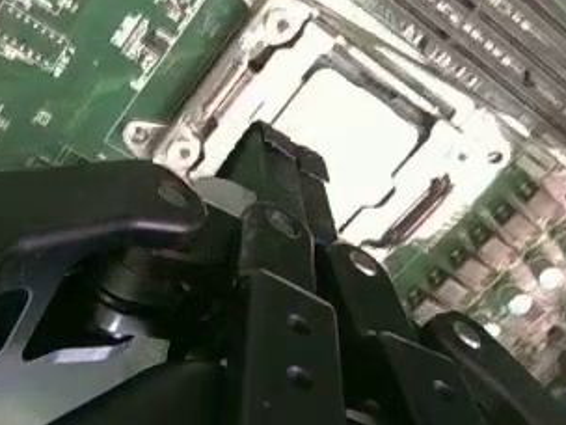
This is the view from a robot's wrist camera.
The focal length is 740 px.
### In this photo, does the cpu @ column 362, row 127 lie less than 90 mm from the point the shot was taken from?
No

### In this photo, does the spot at column 365, row 0 lie less than 500 mm from the point the shot was taken from?
Yes

### In this photo, does the spot at column 94, row 155 lie less than 400 mm from the point the shot was taken from?
Yes

### In this photo, does the spot at column 198, row 224 lie less than 70 mm from the point the shot was taken from?
No

### In this photo, does the spot at column 198, row 254 lie less than 58 mm from the point the shot was taken from?
No

### In this photo, does the spot at column 205, row 342 lie less than 50 mm from the point the shot was taken from?
No

